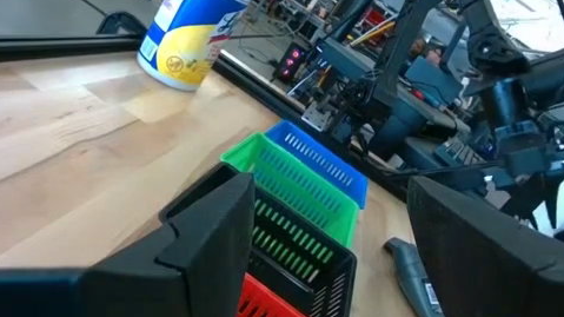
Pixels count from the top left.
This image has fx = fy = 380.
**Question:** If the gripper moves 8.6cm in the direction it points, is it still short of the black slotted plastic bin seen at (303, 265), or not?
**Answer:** Yes.

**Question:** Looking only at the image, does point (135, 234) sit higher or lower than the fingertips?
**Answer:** Lower.

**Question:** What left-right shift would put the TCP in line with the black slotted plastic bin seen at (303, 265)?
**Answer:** 0.5cm to the left.

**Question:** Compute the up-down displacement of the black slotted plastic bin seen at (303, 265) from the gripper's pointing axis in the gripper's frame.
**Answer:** 20.8cm down.

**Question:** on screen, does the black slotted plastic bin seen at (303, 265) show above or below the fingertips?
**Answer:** Below.

